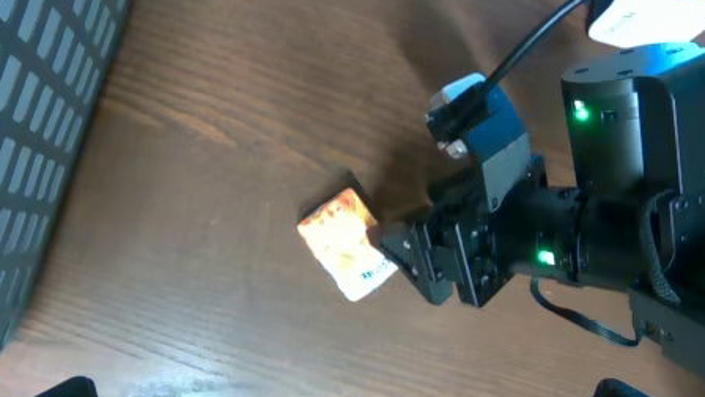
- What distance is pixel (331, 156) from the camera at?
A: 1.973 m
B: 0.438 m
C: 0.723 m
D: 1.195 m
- B
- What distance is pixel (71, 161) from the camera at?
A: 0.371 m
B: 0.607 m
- A
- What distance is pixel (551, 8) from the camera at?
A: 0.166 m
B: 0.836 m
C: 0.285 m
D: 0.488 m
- D
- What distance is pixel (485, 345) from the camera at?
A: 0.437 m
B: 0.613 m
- A
